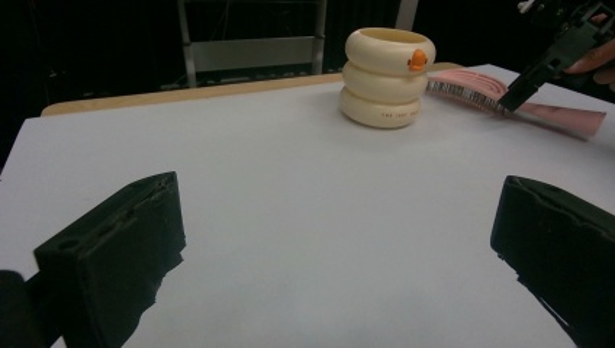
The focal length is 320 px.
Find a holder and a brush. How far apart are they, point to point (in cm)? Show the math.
Holder: pixel (385, 77), depth: about 34.6 cm
Brush: pixel (479, 90), depth: about 43.9 cm
Difference across the image: about 15.6 cm
Depth difference = 43.9 - 34.6 = 9.3 cm
Straight-line distance = sqrt(difference across the image^2 + depth difference^2) = sqrt(15.6^2 + 9.3^2) = 18.2 cm
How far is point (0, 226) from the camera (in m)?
0.219
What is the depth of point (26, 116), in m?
1.149
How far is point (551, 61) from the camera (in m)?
0.349
